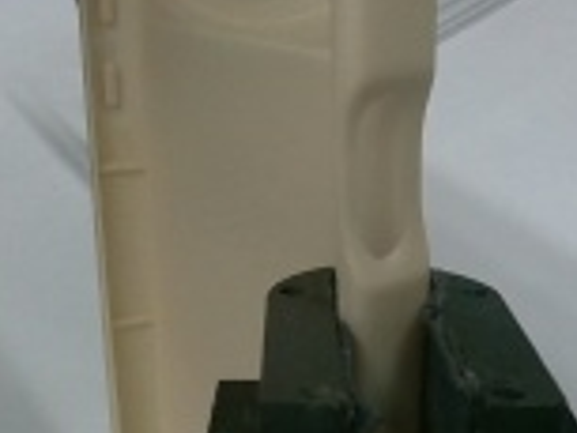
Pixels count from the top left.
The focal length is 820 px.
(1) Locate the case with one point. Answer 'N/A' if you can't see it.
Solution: 239,160
